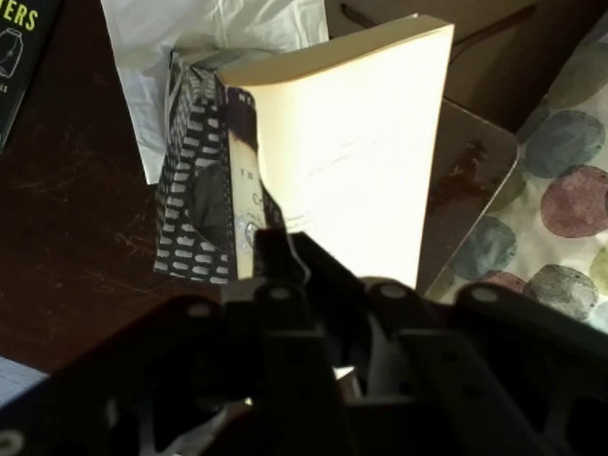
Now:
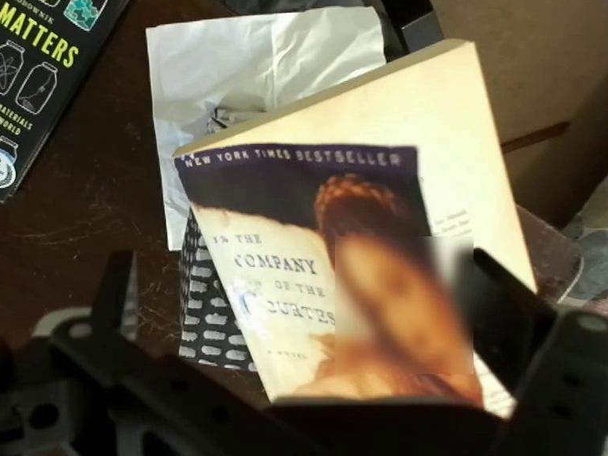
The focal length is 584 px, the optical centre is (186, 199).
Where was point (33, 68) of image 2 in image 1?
[0, 35]
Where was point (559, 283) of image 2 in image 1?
[499, 169]
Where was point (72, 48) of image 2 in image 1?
[32, 12]
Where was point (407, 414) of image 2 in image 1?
on the gripper
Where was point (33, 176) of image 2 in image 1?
[16, 133]
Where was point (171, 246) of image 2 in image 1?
[149, 180]
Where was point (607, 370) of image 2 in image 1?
on the gripper
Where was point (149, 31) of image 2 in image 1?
out of view
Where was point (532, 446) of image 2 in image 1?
on the gripper
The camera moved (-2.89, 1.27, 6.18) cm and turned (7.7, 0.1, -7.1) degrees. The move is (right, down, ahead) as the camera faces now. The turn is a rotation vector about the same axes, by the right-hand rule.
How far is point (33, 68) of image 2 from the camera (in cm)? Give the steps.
Match in image 1: (0, 35)
Lens distortion: small
Corrected for the turn = (0, 35) rotated by (-7.7, -0.1, 7.1) degrees = (21, 96)
Shift in y = 96 - 68 = 28 px
Pixels from centre = 96 - 199 = -103 px
Depth = (focal length * move down - pixels from centre * move ahead) / shift = (584 * 1.27 - (-103) * 6.18) / 28 = (741.68 - (-636.54)) / 28 = 1378.22 / 28 = 49.2 cm
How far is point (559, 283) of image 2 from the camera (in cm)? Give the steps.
Match in image 1: (499, 169)
Lens distortion: small
Corrected for the turn = (499, 169) rotated by (-7.7, -0.1, 7.1) degrees = (496, 287)
Shift in x = 496 - 559 = -63 px
Pixels from centre = 496 - 186 = 310 px
Depth = (focal length * move right - pixels from centre * move ahead) / shift = (584 * (-2.89) - 310 * 6.18) / (-63) = (-1687.76 - 1915.8) / (-63) = -3603.56 / (-63) = 57.2 cm
